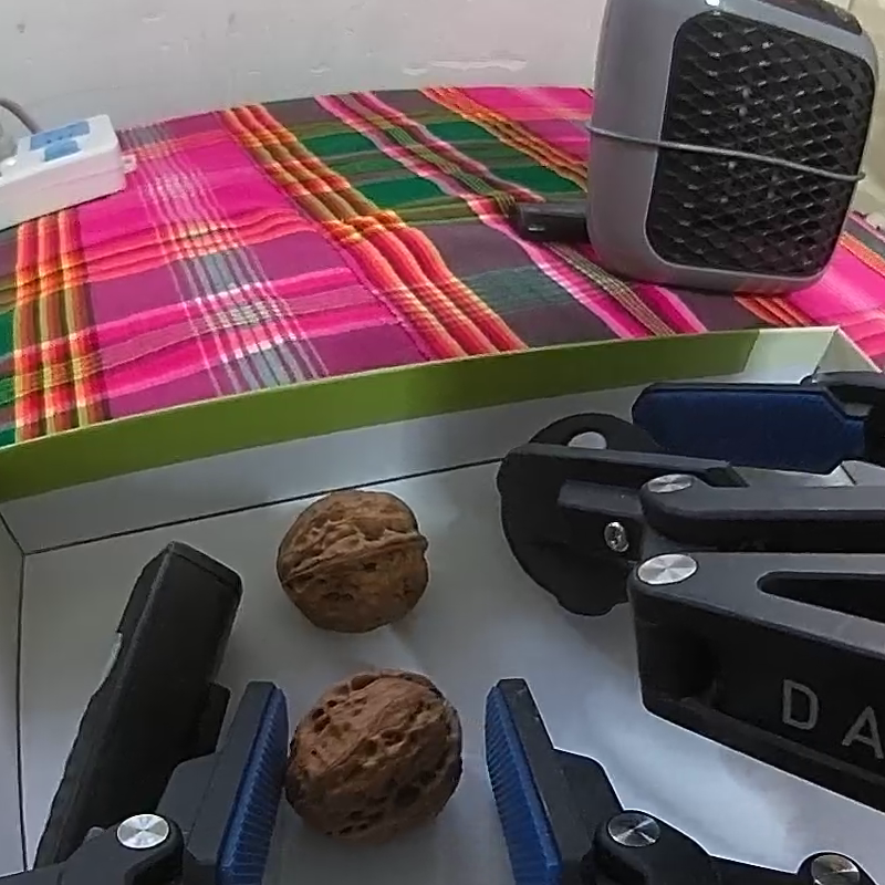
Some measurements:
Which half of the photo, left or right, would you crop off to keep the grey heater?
left

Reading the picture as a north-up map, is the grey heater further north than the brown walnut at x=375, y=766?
yes

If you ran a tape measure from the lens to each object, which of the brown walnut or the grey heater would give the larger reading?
the grey heater

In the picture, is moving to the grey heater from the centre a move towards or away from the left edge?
away from

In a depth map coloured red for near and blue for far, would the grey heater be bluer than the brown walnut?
yes

